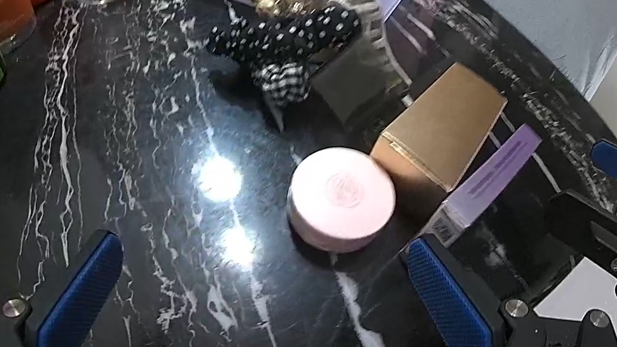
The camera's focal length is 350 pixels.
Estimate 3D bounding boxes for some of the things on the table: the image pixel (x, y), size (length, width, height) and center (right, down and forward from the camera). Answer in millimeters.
- pink round container: [339, 199]; [48, 47, 24]; [14, 16, 168] mm

